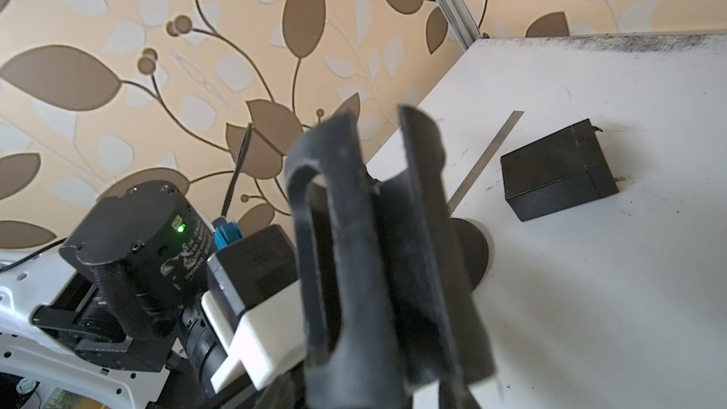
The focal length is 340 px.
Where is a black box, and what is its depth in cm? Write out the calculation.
Location: (556, 174)
Opposite edges: (541, 139), (566, 208)
Apparent span = √((566 - 541)² + (208 - 139)²) = 73 px
Real span ≈ 7.8 cm
Distance from the camera = focal length · real span / apparent span = 340 · 7.8 / 73 = 36.3 cm
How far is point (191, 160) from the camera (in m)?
0.671
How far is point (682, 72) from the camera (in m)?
0.378
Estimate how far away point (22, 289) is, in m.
0.270
